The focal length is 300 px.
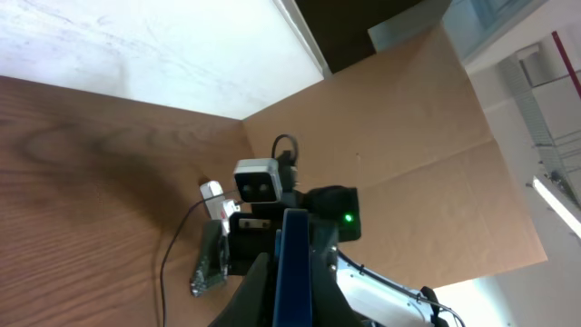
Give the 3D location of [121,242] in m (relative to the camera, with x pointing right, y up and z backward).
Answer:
(-0.273, -0.126, -0.466)

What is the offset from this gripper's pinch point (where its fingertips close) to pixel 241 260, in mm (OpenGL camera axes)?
(-55, -73, -230)

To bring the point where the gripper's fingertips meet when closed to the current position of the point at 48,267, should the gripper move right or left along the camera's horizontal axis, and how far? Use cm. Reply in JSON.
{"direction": "left", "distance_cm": 30.1}

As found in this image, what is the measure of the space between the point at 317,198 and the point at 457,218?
2.489ft

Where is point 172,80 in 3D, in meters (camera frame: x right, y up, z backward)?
(-0.249, 0.172, -0.606)

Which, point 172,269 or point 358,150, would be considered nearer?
point 172,269

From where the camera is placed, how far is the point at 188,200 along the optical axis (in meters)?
0.67

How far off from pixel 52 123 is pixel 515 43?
3163 mm

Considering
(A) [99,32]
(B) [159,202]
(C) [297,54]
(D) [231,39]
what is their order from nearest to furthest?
(A) [99,32], (D) [231,39], (B) [159,202], (C) [297,54]

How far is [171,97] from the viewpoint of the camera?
687mm

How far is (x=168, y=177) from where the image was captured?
0.63 metres

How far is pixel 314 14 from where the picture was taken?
0.74m

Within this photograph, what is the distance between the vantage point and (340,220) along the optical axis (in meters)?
0.37

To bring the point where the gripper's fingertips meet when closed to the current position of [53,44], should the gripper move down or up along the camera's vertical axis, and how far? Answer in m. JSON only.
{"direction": "up", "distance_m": 0.189}

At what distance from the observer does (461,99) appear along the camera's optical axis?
2.990 feet

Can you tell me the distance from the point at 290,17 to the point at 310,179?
0.63 meters

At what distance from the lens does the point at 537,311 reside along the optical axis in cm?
295.0

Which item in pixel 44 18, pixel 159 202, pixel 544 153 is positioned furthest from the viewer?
pixel 544 153

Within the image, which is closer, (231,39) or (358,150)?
(231,39)

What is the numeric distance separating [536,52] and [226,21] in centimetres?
329.5

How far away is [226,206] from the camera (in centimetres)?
69.6

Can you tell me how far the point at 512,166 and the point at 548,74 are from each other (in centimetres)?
90.8

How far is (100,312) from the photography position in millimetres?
395

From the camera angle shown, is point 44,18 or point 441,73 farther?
point 441,73

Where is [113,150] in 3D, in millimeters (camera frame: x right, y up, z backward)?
(-321, 24, -522)

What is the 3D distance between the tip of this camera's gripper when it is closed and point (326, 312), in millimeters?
37

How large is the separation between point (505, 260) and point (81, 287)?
3.556 ft
